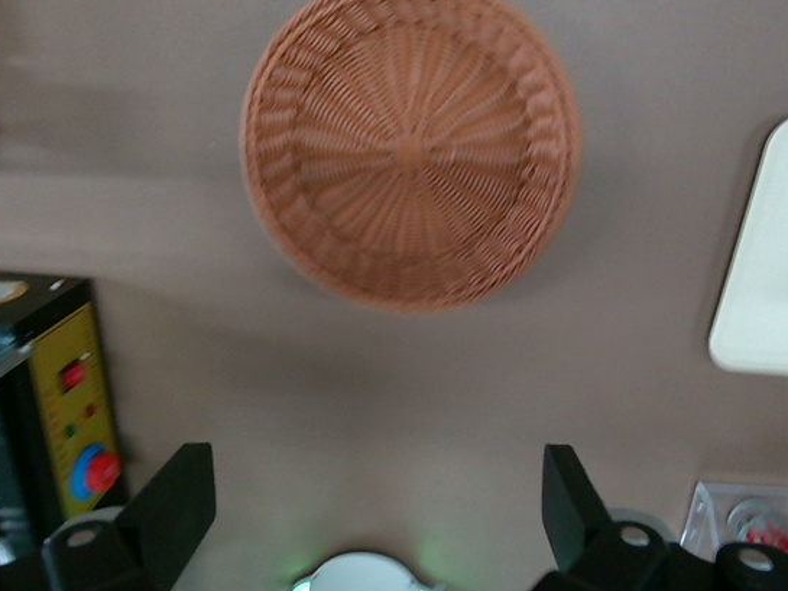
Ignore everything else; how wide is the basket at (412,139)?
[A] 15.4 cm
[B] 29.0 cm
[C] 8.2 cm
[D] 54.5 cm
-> [B] 29.0 cm
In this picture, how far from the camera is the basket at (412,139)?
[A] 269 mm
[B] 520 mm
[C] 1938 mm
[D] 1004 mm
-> [B] 520 mm
